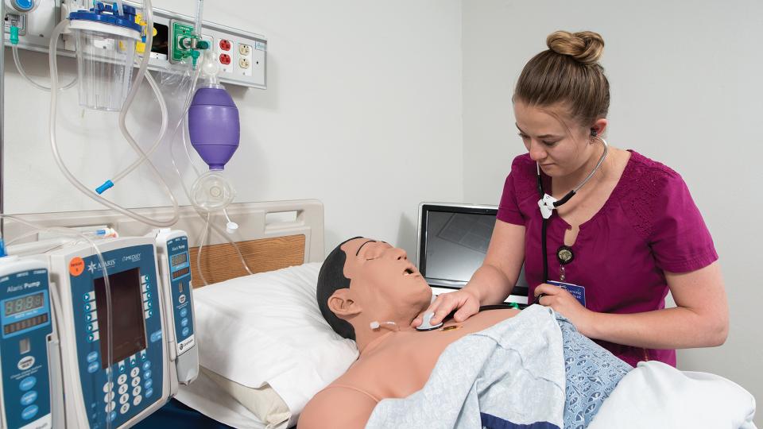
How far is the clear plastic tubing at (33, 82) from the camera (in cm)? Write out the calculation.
Edge pixels: (11, 49), (75, 85)
Physical span ≈ 18.1 cm
Span in pixels = √((75 − 11)² + (85 − 49)²) = 73 px
Focal length ≈ 510 px
Depth = focal length × physical span ÷ span in pixels = 510 × 18.1 ÷ 73 = 126.5 cm
